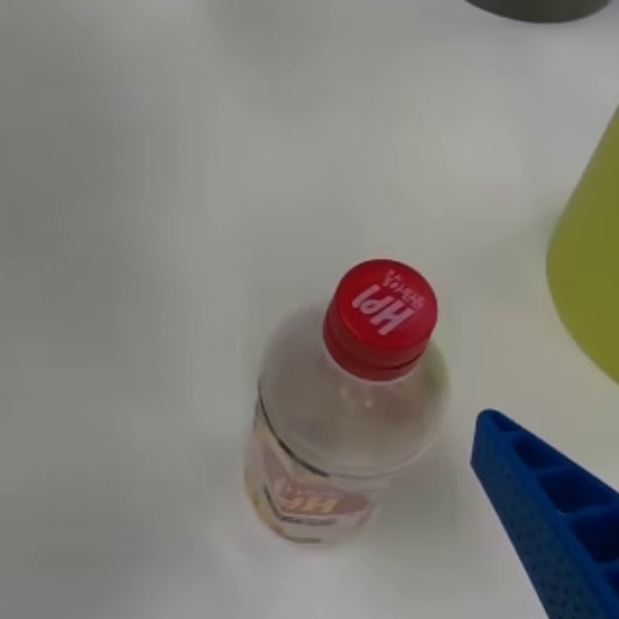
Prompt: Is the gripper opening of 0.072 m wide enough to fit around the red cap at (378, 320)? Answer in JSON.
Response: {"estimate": true}

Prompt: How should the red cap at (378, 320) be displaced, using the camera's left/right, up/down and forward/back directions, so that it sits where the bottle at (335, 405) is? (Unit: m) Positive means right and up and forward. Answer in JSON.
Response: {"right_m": -0.007, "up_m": -0.031, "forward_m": 0.028}

